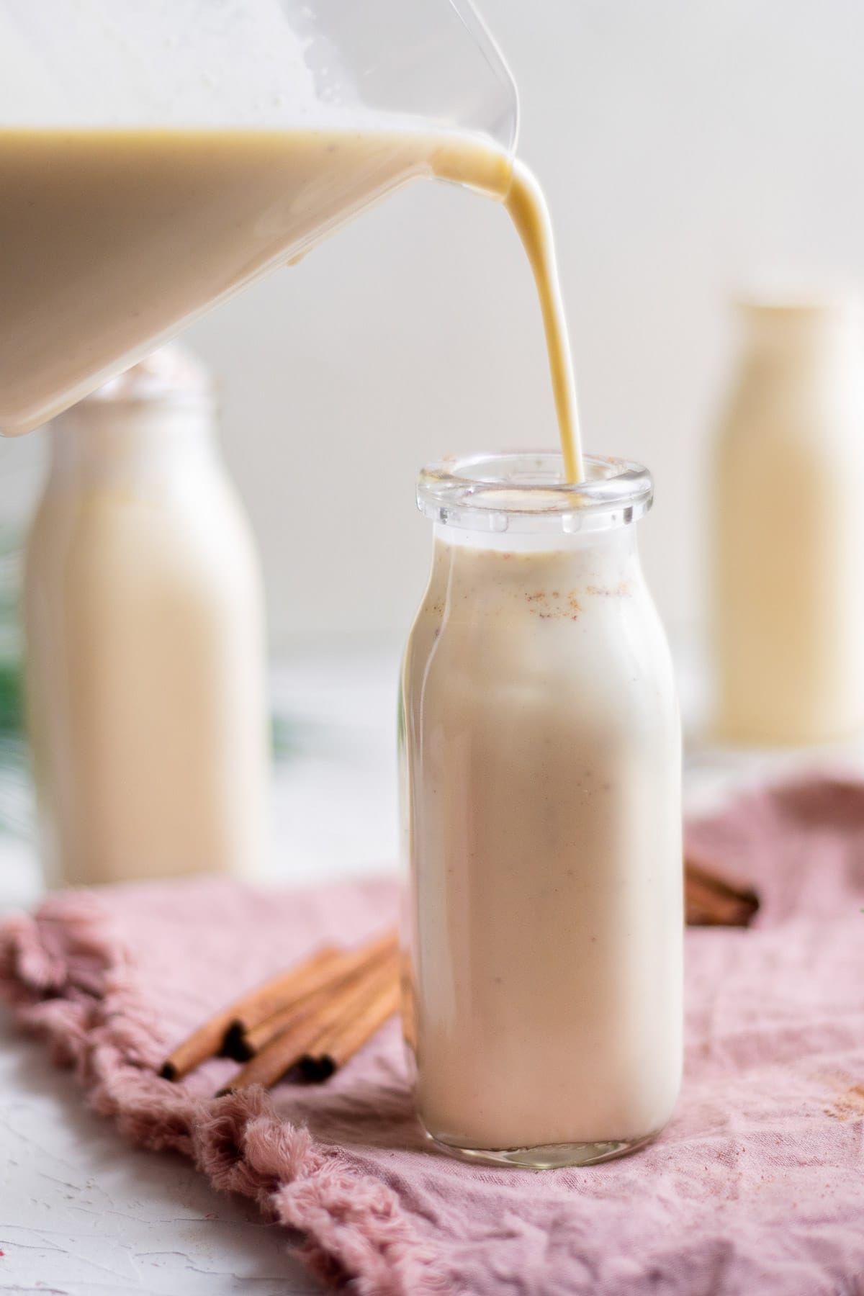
Checking: how far is the bottle lip @ (531,492) from my camera right now (mm)? A rough figure will do. Answer: 489
Checking: how far is the cinnamon stick @ (271,1001) from my camera right now (mm)? A rough figure will do. Answer: 560
Checking: how far is the blurred bottle in background @ (145,639) from my camera right now (mm)? A rough figure will do. Answer: 653
Checking: how far is the bottle neck @ (129,441) from my camera right now (mm)? A rough figure will do. Answer: 651
Checking: how far is the glass milk bottle @ (541,816) from my camera right now (mm)? A rough figure will do. Answer: 482
Checking: how far is pixel (299,217) from my camera right now (mm)? A rough figure will do. Answer: 489
Tell me how far into the scene pixel (115,266) sits, measured from the camera. Use mm. A rough figure will do. Answer: 486
So how far away from us is pixel (842,572) in this picture (mm)? A rough figure will do. Answer: 767
